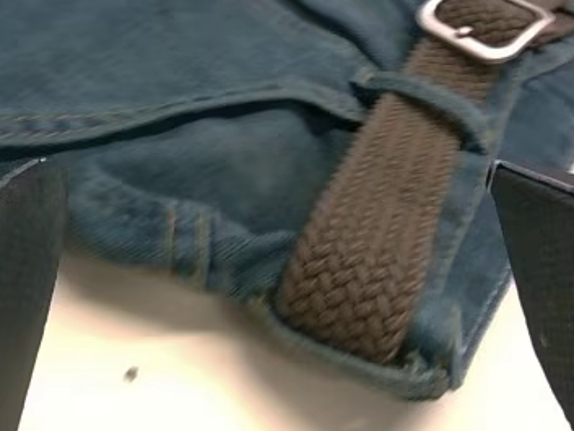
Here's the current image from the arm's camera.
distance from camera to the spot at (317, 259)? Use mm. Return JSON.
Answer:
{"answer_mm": 156}
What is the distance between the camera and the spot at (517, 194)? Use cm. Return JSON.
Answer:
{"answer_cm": 9.6}
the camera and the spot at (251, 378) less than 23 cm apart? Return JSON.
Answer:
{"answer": true}
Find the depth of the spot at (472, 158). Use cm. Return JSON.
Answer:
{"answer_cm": 20.7}
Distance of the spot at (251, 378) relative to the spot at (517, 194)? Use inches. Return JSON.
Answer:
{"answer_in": 3.8}
